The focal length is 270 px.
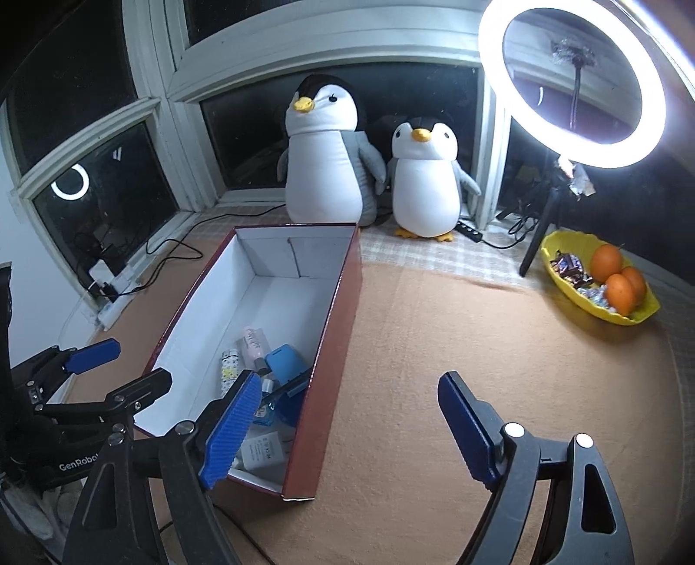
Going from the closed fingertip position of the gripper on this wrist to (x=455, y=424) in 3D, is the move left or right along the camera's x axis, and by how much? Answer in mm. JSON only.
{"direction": "right", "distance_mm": 38}

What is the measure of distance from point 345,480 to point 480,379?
0.193 m

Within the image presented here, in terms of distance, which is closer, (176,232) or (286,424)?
(286,424)

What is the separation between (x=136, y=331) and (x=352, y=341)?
0.410m

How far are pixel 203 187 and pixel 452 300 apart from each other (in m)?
0.692

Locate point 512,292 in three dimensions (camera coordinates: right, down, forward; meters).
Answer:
(0.257, -0.015, 0.364)

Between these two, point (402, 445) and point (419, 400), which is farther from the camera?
point (419, 400)

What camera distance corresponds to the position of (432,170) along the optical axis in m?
0.371

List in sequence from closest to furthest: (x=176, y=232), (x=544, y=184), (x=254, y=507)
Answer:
(x=254, y=507) → (x=544, y=184) → (x=176, y=232)

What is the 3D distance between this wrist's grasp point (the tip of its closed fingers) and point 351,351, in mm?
206

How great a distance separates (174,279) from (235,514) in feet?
1.500

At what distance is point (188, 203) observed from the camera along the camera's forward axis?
2.092 feet

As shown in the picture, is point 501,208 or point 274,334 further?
point 501,208

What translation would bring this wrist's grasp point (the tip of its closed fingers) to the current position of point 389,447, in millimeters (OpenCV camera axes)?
(42, 116, 121)

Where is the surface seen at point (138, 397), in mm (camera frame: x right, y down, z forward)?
(-128, 58, 118)

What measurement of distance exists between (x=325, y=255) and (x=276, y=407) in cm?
22.0

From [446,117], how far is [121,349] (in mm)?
742

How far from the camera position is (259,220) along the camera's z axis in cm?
57.9

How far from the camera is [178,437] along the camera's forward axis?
0.065 meters

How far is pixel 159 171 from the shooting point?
0.536 meters

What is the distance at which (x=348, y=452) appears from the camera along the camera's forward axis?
0.251m

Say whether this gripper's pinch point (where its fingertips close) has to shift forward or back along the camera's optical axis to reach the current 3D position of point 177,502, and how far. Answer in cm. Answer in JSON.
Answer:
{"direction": "back", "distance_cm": 8.8}

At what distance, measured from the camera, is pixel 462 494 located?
0.203 metres

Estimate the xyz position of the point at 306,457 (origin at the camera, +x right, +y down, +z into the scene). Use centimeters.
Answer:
(-3.4, 12.6, 18.9)

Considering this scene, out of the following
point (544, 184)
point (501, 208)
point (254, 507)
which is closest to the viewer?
point (254, 507)

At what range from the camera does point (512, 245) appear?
40.5 centimetres

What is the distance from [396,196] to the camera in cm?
43.1
